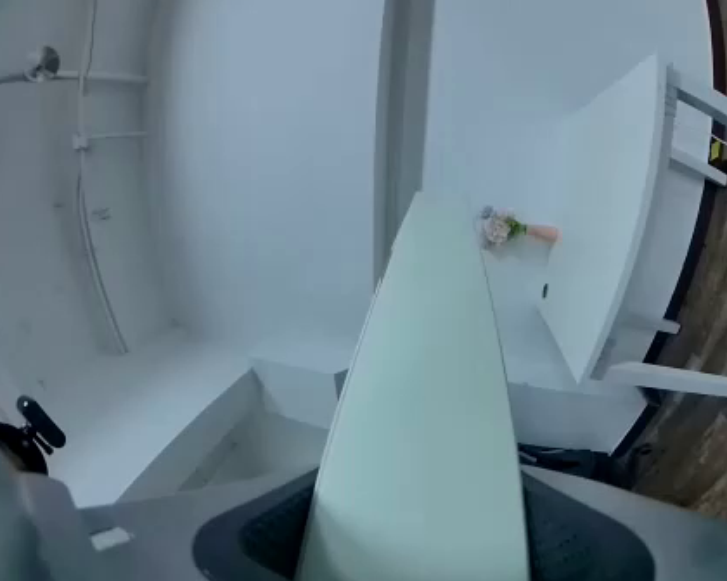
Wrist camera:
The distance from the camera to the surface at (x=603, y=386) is 82.5 cm.
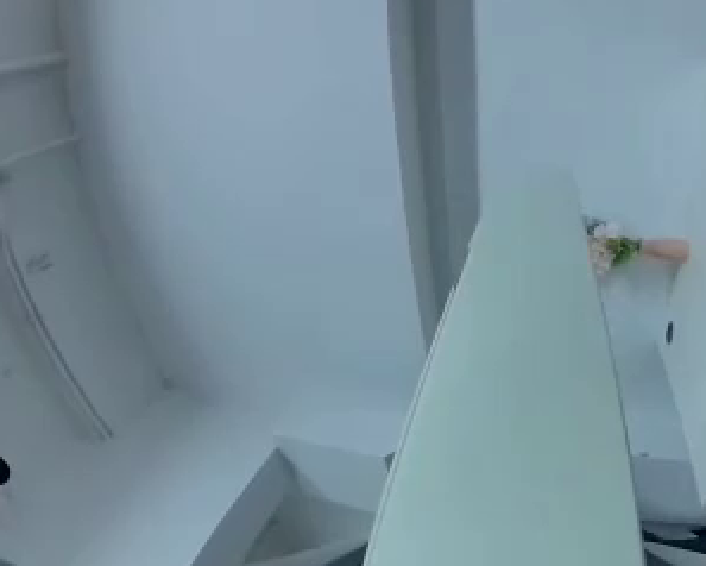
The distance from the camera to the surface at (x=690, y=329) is 58.2 cm.
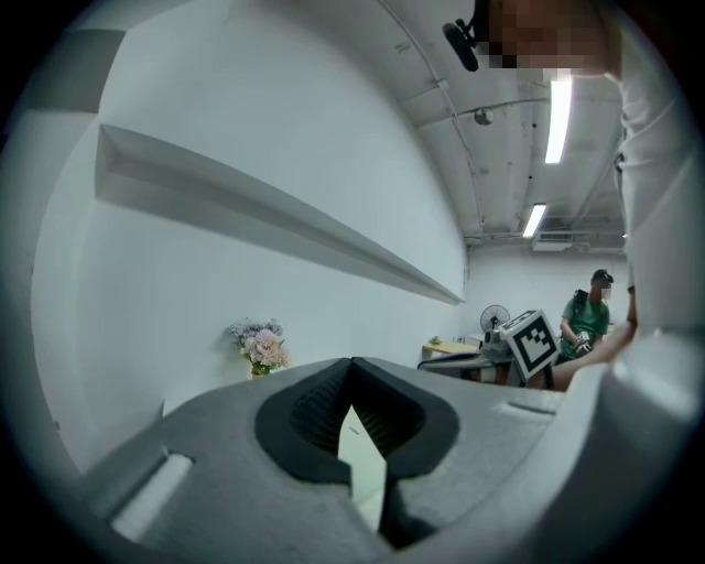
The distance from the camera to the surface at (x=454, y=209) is 285.0 cm.
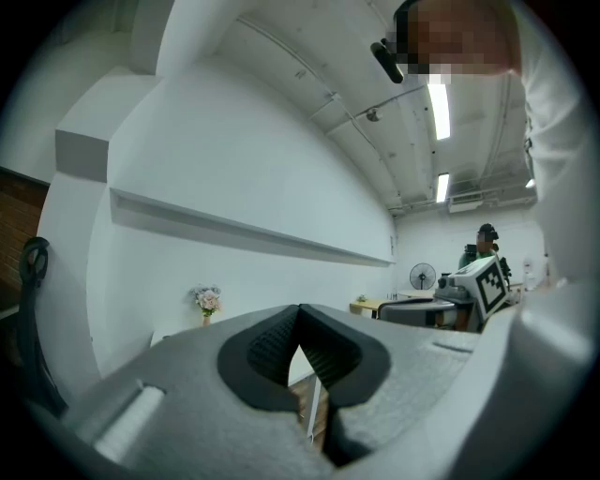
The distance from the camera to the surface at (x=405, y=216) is 416.0 cm.
